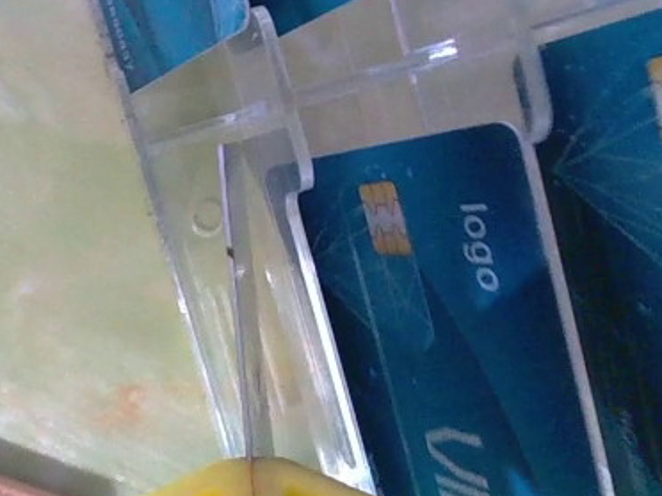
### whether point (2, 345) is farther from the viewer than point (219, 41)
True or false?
true

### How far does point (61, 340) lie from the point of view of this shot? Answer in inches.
5.9 inches

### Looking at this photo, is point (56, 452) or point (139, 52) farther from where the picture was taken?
point (56, 452)

